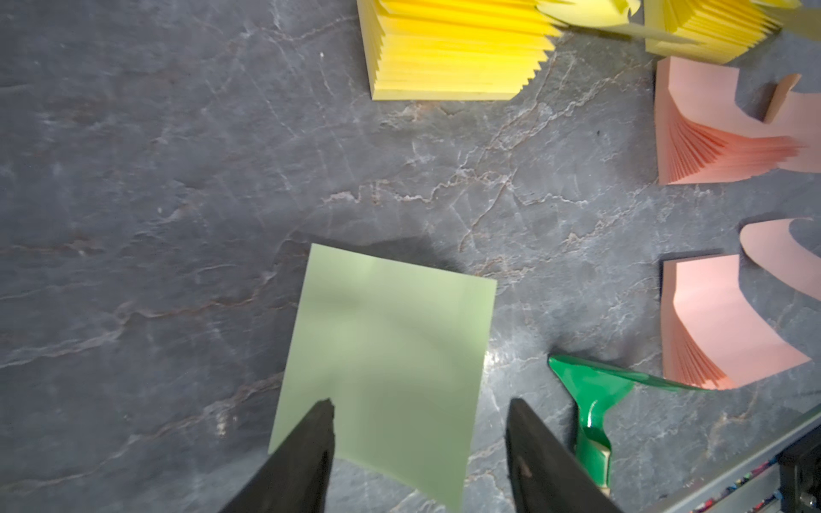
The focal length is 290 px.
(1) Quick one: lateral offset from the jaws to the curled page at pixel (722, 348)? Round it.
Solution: Lining my fingers up with the curled page at pixel (722, 348) takes a sideways move of 19 centimetres right.
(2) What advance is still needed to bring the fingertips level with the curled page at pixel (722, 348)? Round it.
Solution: The approach-axis offset between the TCP and the curled page at pixel (722, 348) is 7 centimetres.
